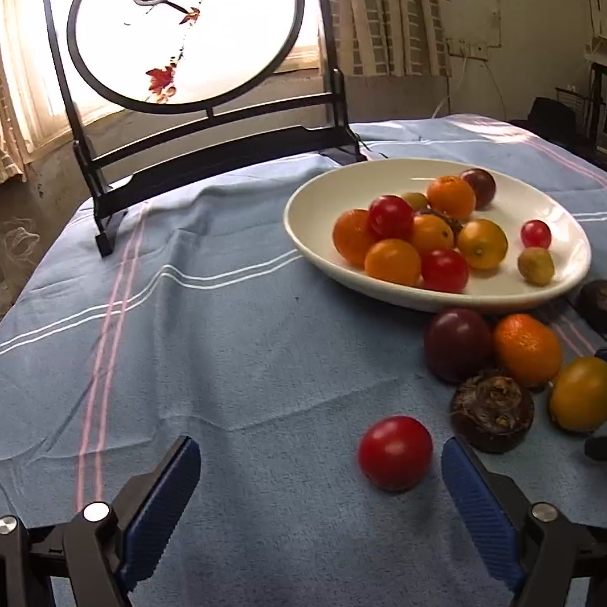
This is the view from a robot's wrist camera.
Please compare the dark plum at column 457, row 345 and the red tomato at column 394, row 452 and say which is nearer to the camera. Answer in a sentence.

The red tomato is nearer the lens.

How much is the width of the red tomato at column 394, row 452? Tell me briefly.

About 3.2 cm across.

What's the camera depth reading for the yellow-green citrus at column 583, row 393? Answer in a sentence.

The camera is 12.7 cm from the yellow-green citrus at column 583, row 393.

